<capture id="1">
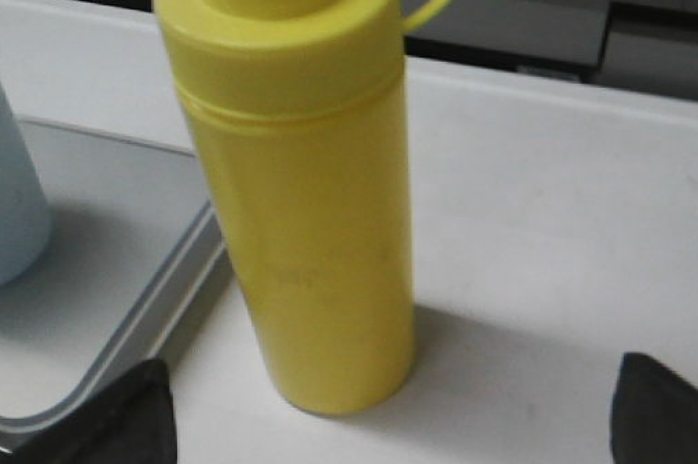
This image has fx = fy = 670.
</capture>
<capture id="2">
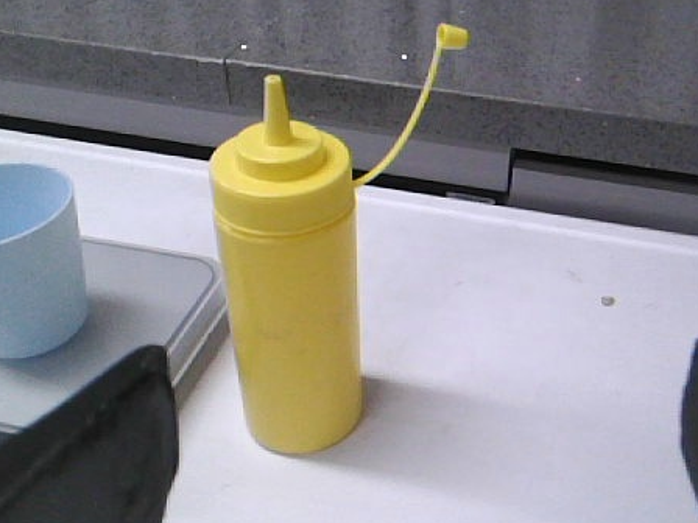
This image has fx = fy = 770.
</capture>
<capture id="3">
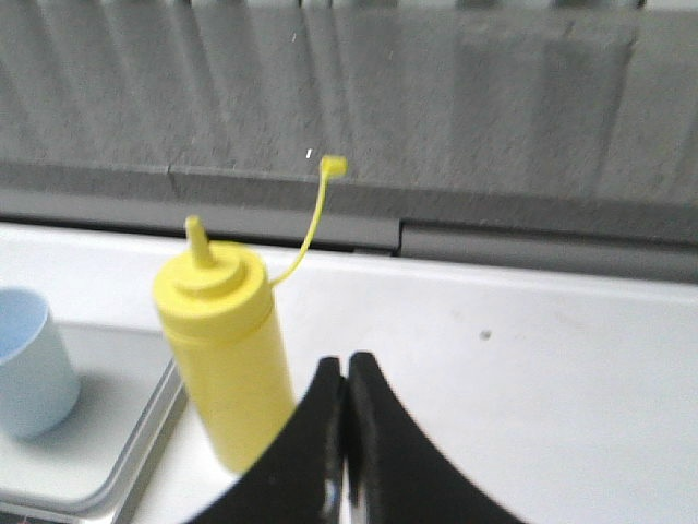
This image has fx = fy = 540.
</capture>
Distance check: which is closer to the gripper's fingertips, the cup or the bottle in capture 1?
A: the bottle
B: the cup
A
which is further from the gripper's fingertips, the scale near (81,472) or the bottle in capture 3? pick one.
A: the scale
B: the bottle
A
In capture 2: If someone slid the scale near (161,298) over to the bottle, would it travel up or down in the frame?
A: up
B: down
A
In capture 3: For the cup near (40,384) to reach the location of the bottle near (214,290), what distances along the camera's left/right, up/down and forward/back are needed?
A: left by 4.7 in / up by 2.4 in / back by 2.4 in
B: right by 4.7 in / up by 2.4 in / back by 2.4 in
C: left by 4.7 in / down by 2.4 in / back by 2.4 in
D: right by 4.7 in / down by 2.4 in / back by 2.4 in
B
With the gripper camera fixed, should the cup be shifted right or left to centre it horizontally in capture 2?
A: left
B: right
B
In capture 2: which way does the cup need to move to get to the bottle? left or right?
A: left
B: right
B
